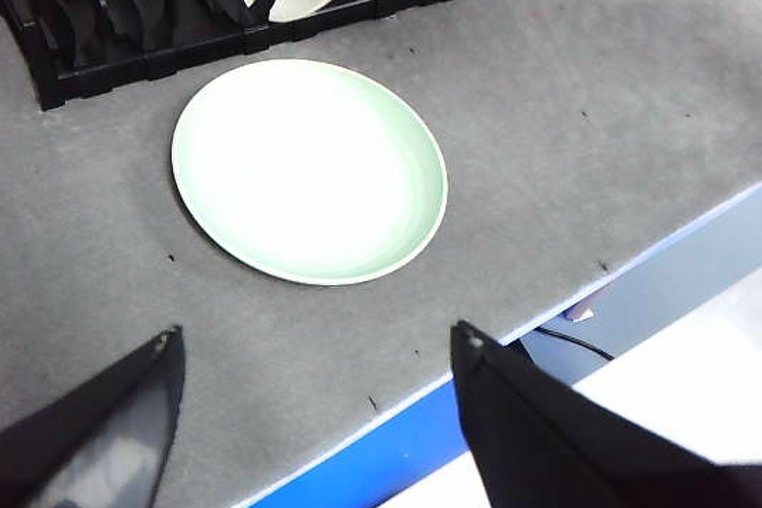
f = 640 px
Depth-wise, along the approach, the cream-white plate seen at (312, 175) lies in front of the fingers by thirty-four centimetres.
